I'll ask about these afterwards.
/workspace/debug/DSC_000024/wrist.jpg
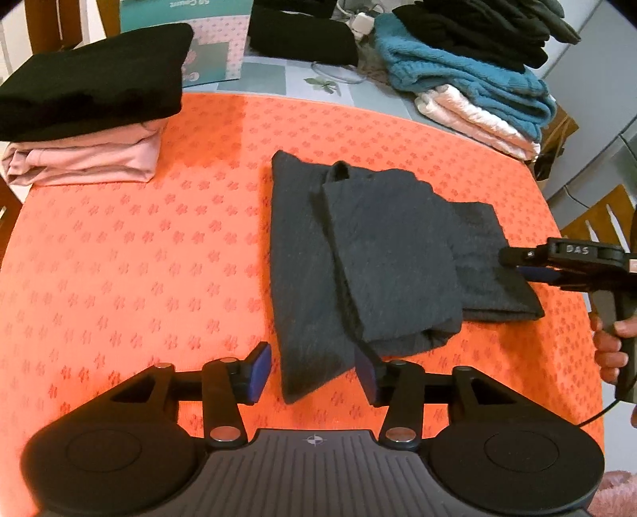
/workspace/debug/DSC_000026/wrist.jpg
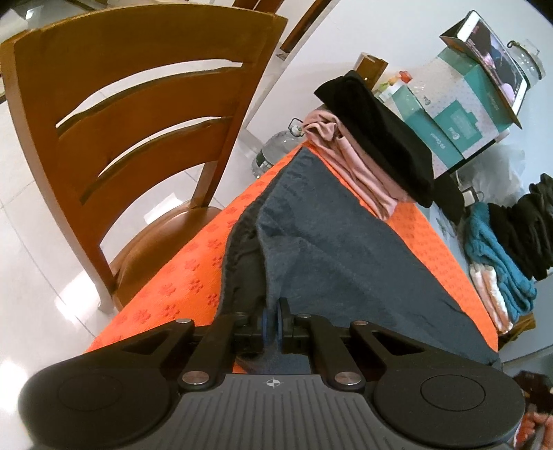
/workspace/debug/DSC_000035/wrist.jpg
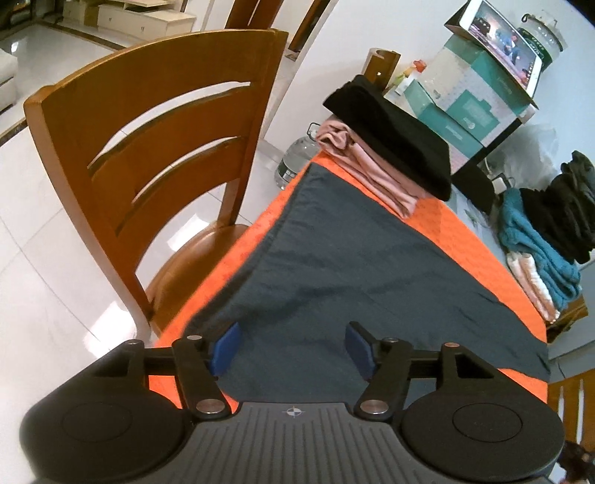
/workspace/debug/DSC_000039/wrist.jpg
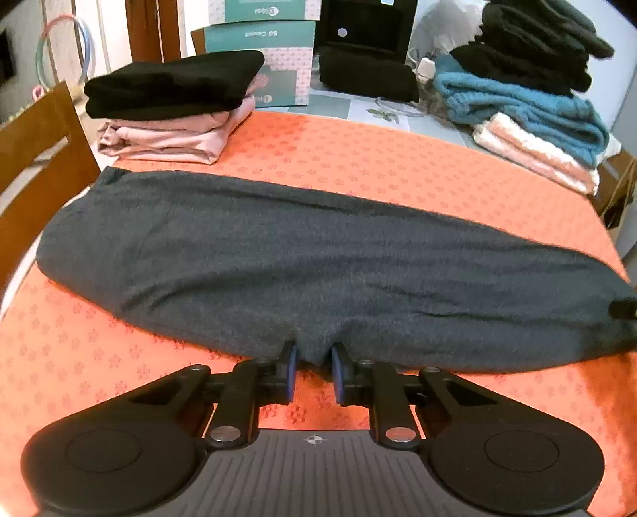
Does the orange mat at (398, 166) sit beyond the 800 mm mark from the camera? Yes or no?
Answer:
no
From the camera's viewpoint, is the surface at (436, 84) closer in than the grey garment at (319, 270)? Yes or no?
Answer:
no
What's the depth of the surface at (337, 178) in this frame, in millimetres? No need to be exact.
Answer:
about 308 mm
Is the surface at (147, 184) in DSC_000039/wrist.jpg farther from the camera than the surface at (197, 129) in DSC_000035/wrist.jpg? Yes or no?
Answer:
no
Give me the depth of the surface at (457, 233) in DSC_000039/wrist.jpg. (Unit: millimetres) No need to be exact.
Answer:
about 258 mm
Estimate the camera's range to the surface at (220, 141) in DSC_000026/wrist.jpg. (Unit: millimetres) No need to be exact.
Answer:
about 486 mm
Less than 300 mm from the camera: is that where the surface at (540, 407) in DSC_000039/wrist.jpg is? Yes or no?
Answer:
yes
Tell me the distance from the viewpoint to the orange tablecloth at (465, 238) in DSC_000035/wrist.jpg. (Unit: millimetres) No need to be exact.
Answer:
about 498 mm
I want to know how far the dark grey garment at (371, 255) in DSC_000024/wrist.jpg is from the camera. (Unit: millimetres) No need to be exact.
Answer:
about 226 mm
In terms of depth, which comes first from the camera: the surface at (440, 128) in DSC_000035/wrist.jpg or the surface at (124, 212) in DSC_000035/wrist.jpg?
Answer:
the surface at (124, 212) in DSC_000035/wrist.jpg
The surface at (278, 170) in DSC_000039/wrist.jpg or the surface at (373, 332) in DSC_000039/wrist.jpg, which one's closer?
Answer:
the surface at (373, 332) in DSC_000039/wrist.jpg
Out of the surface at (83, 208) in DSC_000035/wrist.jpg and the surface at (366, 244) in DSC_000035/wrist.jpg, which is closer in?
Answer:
the surface at (83, 208) in DSC_000035/wrist.jpg
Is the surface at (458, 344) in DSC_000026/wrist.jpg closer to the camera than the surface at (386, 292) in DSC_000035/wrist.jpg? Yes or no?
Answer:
no
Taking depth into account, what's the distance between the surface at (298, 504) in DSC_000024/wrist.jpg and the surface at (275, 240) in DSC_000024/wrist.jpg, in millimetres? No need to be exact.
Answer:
about 207 mm
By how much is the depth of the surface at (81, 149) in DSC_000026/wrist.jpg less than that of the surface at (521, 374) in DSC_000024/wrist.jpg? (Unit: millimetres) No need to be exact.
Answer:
51 mm
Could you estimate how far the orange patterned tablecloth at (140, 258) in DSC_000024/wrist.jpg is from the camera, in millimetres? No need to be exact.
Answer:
about 209 mm
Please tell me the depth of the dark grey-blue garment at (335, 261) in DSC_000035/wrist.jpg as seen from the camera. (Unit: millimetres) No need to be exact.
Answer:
about 292 mm
